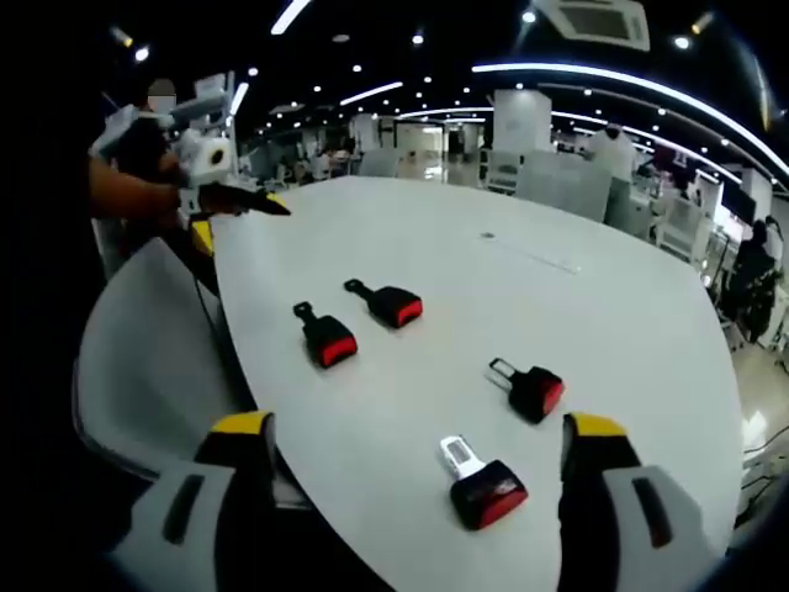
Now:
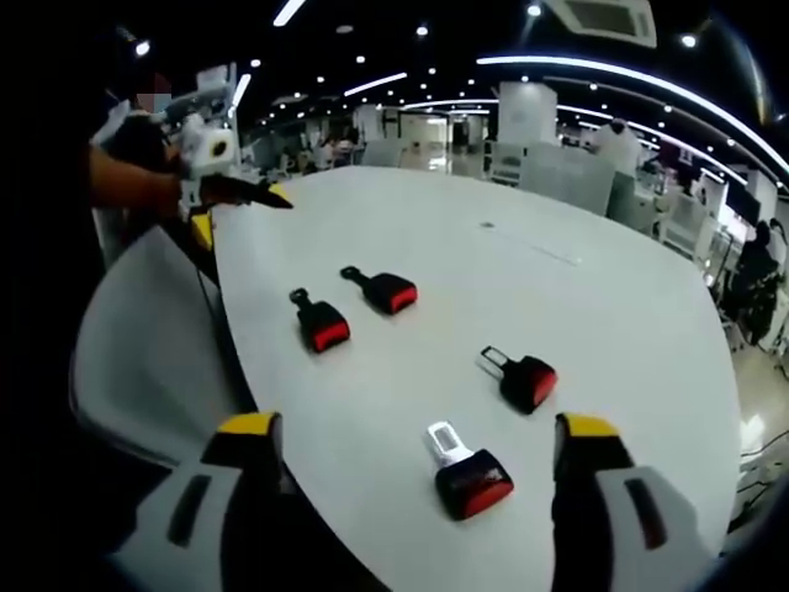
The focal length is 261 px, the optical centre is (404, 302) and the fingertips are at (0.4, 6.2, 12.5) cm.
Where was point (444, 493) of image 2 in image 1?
[459, 505]
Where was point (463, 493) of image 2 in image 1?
[478, 504]
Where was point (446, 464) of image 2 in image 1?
[460, 477]
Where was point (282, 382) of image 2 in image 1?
[290, 397]
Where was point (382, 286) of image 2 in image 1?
[387, 300]
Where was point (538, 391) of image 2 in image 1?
[546, 401]
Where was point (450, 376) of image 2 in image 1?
[459, 389]
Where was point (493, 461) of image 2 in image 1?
[507, 471]
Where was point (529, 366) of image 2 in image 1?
[537, 377]
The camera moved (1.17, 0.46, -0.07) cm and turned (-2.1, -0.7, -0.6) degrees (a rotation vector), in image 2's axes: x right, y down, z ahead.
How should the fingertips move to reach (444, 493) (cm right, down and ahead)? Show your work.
In image 1: (459, 505)
Lens distortion: too large to triangulate
Depth: about 15.6 cm
Right of the camera: about 3.0 cm
Down from the camera: about 14.4 cm
From the fingertips = (right, down, depth) - fingertips = (3.0, 14.4, 15.6) - (0.4, 6.2, 12.5) = (2.6, 8.2, 3.1) cm
Between the fingers? no
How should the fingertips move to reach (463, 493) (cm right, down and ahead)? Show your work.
In image 1: (478, 504)
Lens distortion: too large to triangulate
Depth: about 14.4 cm
Right of the camera: about 4.1 cm
Down from the camera: about 13.5 cm
From the fingertips = (right, down, depth) - fingertips = (4.1, 13.5, 14.4) - (0.4, 6.2, 12.5) = (3.7, 7.3, 1.9) cm
Between the fingers? no
